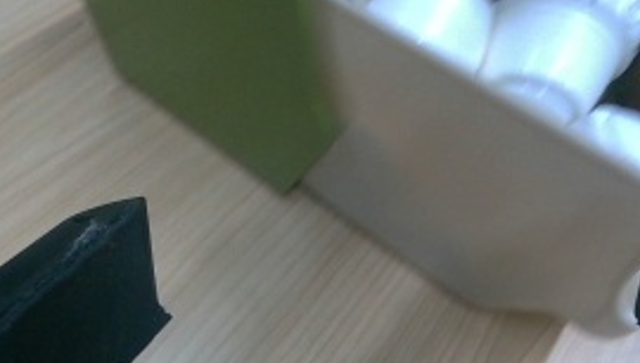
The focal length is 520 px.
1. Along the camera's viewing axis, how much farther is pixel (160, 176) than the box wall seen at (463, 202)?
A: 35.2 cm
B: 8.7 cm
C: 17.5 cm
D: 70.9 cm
B
